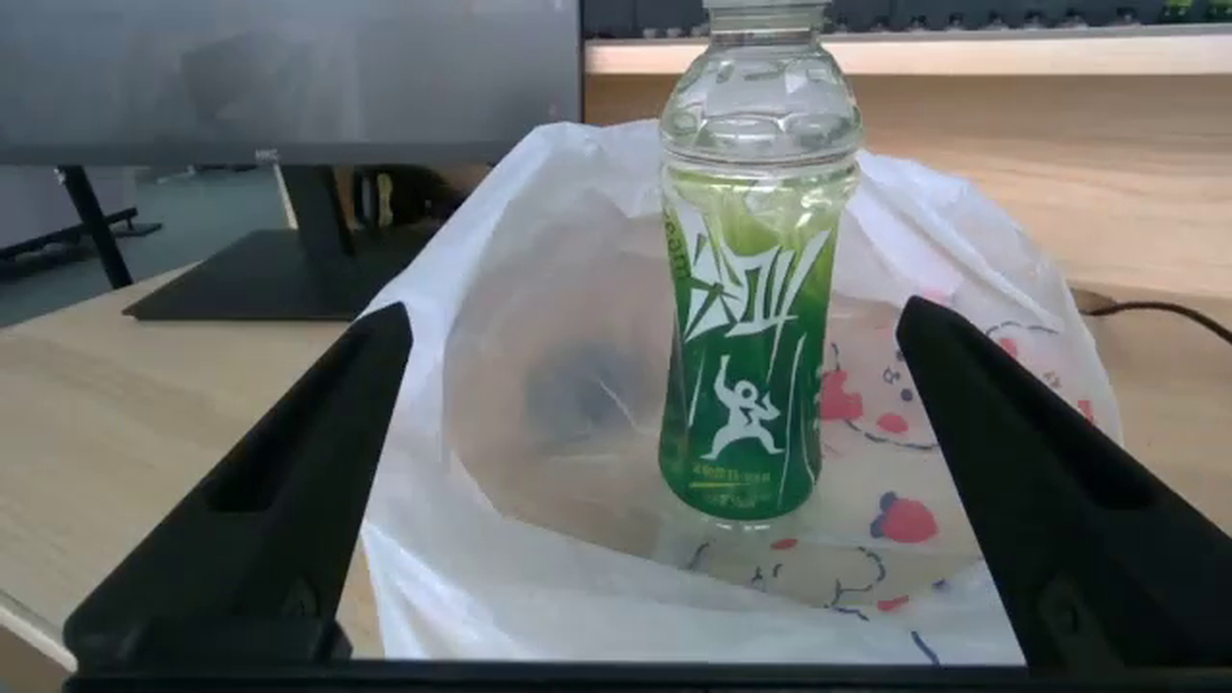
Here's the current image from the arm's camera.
**Question:** How far should the jaws open to grab the label in cm?
**Answer:** 5.0cm wide.

**Question:** Please determine how far apart the label located at (751, 231) and the bottle located at (759, 124) are. Answer in cm.
**Answer:** ~3.0cm

